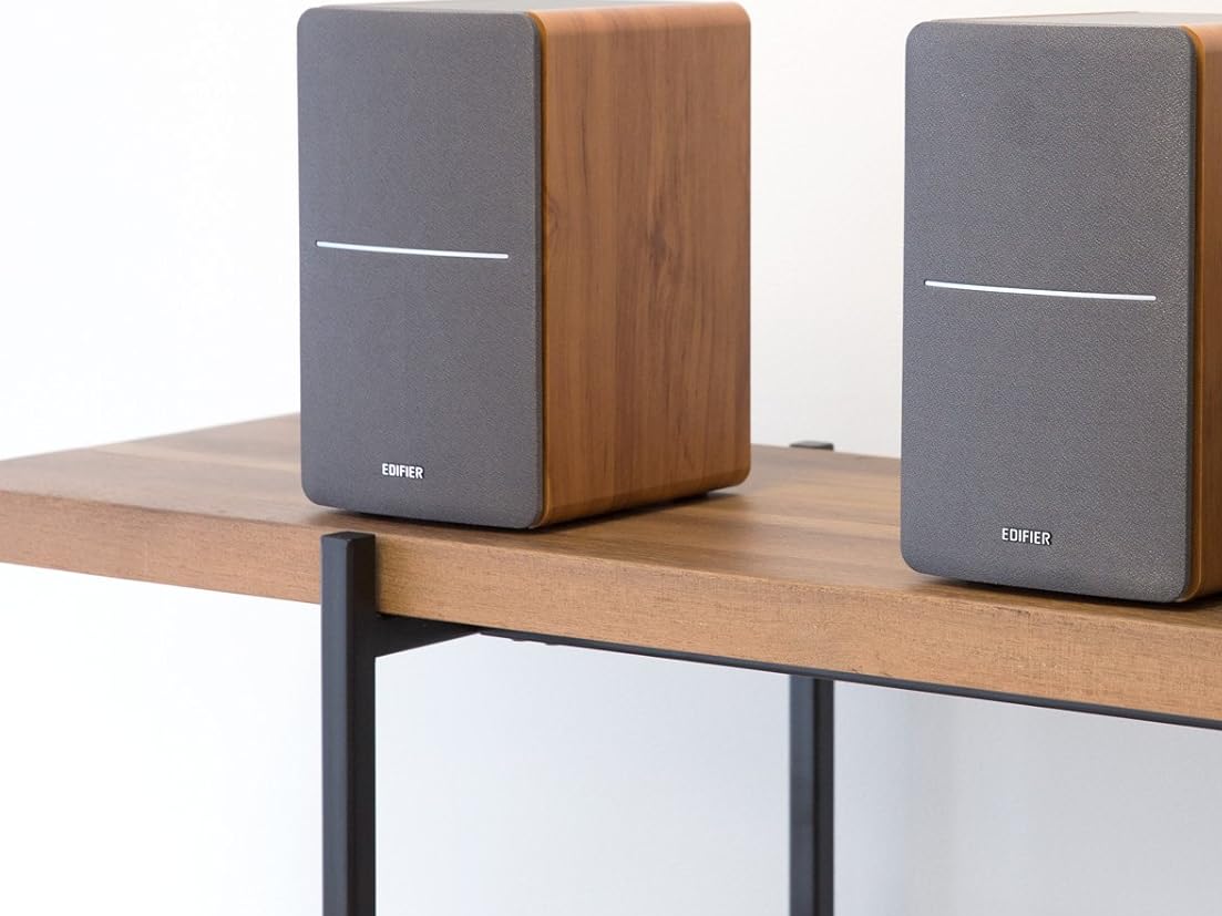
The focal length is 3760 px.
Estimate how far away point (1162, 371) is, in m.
1.520
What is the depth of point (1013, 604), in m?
1.546
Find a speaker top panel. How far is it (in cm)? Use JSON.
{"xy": [1136, 21], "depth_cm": 157.2}
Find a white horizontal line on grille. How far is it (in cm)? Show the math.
Position in the image: (1040, 292)
Edge pixels: (924, 282), (1159, 299)
Size in the image = √((1159 − 924)² + (299 − 282)²) = 236 px
Actual size ≈ 9.6 cm
Depth = focal length × actual size / size in the image = 3760 × 9.6 / 236 = 152.9 cm
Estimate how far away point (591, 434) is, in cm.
173.3
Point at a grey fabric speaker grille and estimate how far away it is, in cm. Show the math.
Position in the image: (1050, 363)
Edge pixels: (1046, 24), (1050, 588)
Size in the image = √((1050 − 1046)² + (588 − 24)²) = 564 px
Actual size ≈ 23.2 cm
Depth = focal length × actual size / size in the image = 3760 × 23.2 / 564 = 154.7 cm
